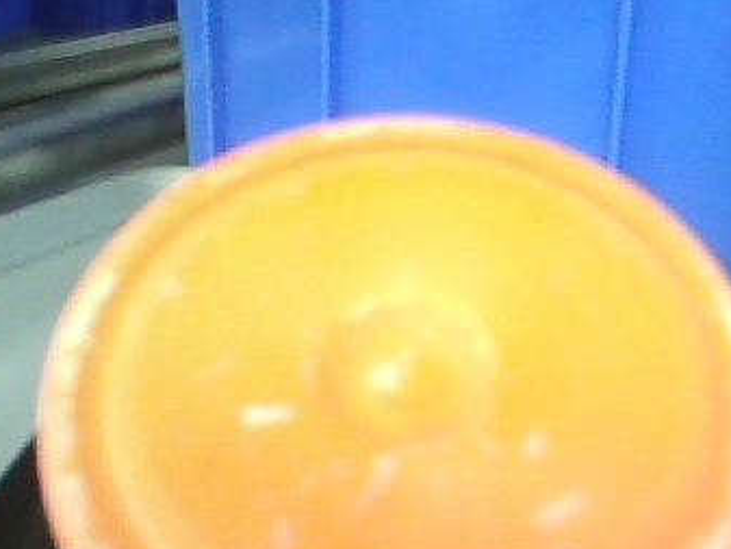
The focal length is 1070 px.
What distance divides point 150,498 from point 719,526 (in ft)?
0.129

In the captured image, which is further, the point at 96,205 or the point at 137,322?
the point at 96,205

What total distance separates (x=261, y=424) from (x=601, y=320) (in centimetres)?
2.8

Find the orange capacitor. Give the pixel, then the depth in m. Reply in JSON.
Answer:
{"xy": [402, 409], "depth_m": 0.082}

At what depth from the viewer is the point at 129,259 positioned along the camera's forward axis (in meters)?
0.090

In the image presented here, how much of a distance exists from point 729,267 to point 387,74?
0.540 ft

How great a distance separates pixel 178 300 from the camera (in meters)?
0.088

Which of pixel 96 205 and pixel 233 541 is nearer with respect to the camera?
pixel 233 541

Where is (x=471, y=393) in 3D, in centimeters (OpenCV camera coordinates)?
(0.8, 0.9, 8.3)

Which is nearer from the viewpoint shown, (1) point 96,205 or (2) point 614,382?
(2) point 614,382

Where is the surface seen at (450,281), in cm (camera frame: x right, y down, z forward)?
(0.7, 0.1, 8.9)

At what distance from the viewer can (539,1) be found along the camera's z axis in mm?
415

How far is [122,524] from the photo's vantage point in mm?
77

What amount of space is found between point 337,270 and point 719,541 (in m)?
0.035

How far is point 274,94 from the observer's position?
1.651 feet

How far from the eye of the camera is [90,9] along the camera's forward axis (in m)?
0.854

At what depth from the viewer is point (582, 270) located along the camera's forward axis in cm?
8.8

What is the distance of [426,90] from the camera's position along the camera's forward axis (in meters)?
0.460
